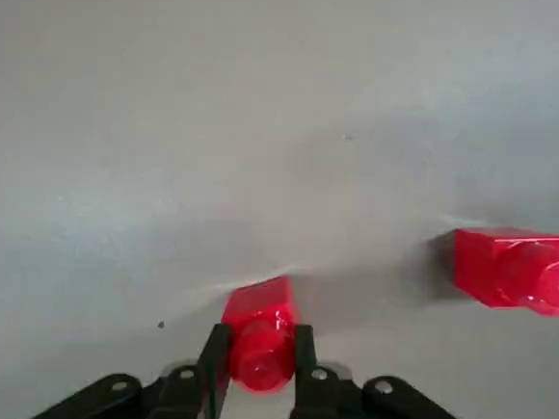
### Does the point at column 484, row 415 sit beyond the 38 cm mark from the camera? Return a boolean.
false

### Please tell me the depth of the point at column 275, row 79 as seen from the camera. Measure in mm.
192 mm

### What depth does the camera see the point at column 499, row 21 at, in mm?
185 mm

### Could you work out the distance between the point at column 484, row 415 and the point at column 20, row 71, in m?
0.307 m

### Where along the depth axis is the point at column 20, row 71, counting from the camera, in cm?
19.9 cm

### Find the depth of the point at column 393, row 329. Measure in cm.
19.5 cm

